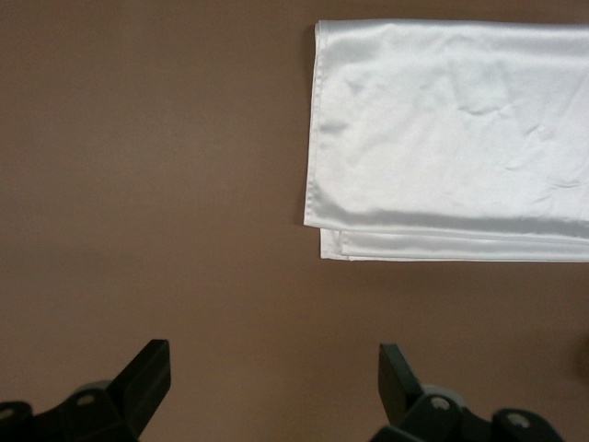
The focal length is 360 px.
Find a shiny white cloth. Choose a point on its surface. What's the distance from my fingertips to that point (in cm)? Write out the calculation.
Where the fingertips would meet: at (275, 359), depth ≈ 16.4 cm
Shiny white cloth: at (448, 145), depth ≈ 55.2 cm
Forward = object depth - fingertip depth = 55.2 - 16.4 = 38.8 cm
Right of the fingertips ≈ 24.5 cm
Down from the fingertips ≈ -18.6 cm
Straight-line distance = sqrt(forward^2 + right^2 + down^2) = sqrt(38.8^2 + 24.5^2 + (-18.6)^2) = 49.5 cm
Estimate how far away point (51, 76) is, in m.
0.541
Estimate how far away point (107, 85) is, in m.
0.543
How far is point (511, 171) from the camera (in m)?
0.556
